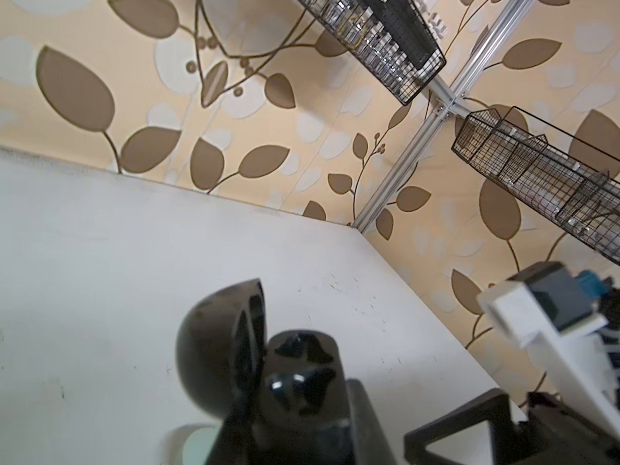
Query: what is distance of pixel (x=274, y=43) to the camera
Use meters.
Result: Somewhere near 0.539 m.
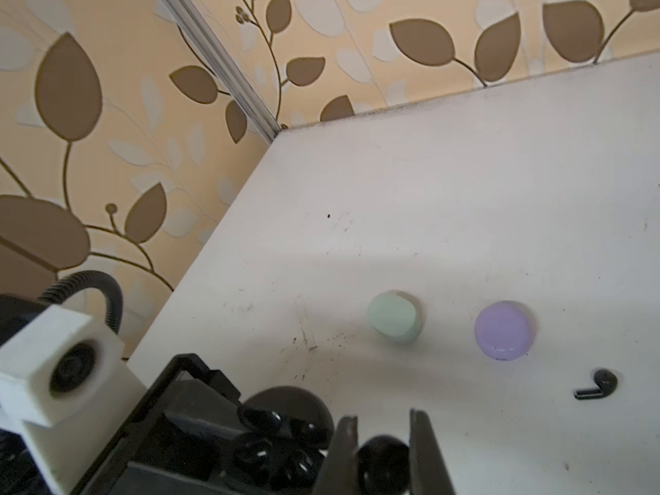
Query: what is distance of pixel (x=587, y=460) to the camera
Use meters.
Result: Somewhere near 0.224 m.
